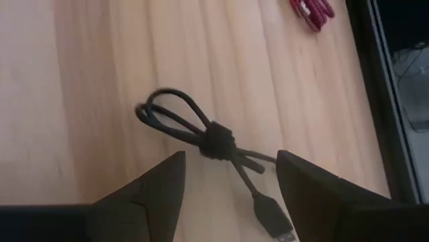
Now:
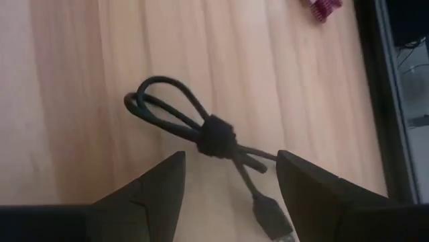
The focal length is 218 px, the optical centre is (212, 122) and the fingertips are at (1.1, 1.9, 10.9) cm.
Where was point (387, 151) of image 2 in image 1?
[388, 153]
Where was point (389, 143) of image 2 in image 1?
[389, 145]
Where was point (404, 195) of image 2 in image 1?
[406, 195]
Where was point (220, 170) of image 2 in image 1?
[221, 171]
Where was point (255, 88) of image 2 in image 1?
[254, 95]
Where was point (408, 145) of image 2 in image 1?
[408, 147]
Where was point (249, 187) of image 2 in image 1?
[248, 186]
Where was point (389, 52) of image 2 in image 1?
[385, 58]
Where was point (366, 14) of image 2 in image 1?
[361, 23]
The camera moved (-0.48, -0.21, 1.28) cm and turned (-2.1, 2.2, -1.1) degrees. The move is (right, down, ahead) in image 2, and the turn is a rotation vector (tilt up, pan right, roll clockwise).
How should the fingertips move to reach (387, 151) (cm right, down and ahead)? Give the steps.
Match in image 1: (388, 153)
Lens distortion: small
Without the rotation = (388, 153) rotated by (2.1, -2.2, 1.1) degrees = (373, 147)
Shift in x = 373 - 387 = -14 px
Pixels from centre = 373 - 212 = 161 px
Depth = (focal length * move right - pixels from centre * move ahead) / shift = (218 * (-0.48) - 161 * 1.28) / (-14) = (-104.64 - 206.08) / (-14) = -310.72 / (-14) = 22.2 cm
Right of the camera ≈ 18.1 cm
Down from the camera ≈ 3.0 cm
Offset = (right, down, depth) - fingertips = (18.1, 3.0, 22.2) - (1.1, 1.9, 10.9) = (17.0, 1.1, 11.3) cm
Would closing now pinch that exact spot? no
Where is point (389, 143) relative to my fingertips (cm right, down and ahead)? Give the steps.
Match in image 1: (389, 145)
Lens distortion: small
Without the rotation = (389, 145) rotated by (2.1, -2.2, 1.1) degrees = (375, 140)
Shift in x = 375 - 389 = -14 px
Pixels from centre = 375 - 212 = 163 px
Depth = (focal length * move right - pixels from centre * move ahead) / shift = (218 * (-0.48) - 163 * 1.28) / (-14) = (-104.64 - 208.64) / (-14) = -313.28 / (-14) = 22.4 cm
Right of the camera ≈ 18.5 cm
Down from the camera ≈ 2.2 cm
Offset = (right, down, depth) - fingertips = (18.5, 2.2, 22.4) - (1.1, 1.9, 10.9) = (17.4, 0.3, 11.5) cm
Would closing now pinch that exact spot? no
